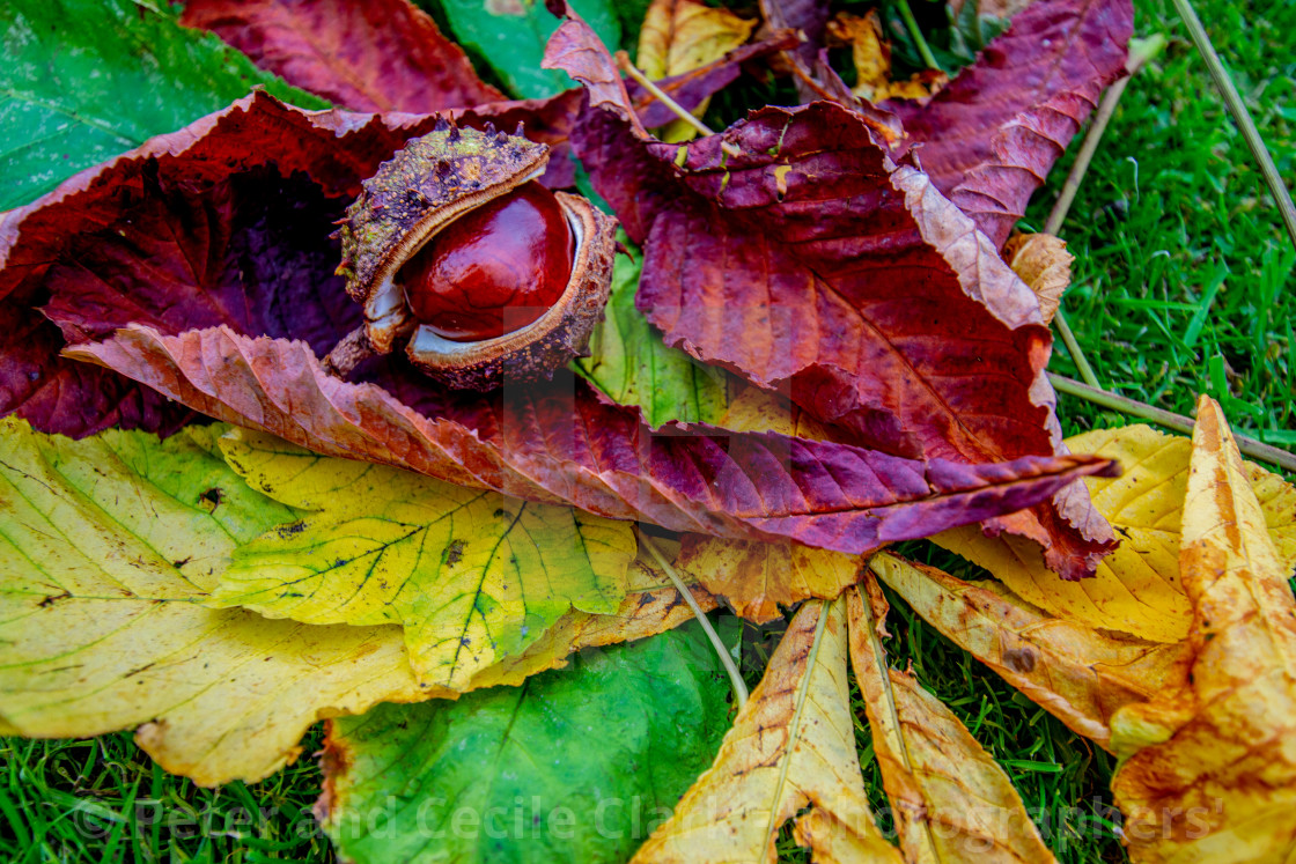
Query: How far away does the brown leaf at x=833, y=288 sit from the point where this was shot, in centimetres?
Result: 20.2 cm
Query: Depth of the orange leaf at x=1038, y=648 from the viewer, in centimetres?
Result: 18.4 cm
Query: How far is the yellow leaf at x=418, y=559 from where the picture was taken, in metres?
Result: 0.191 m
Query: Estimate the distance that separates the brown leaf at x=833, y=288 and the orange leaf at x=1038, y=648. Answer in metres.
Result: 0.078 m
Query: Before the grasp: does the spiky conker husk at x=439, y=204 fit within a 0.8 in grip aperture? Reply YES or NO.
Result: NO
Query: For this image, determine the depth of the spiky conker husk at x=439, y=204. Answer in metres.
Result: 0.186 m
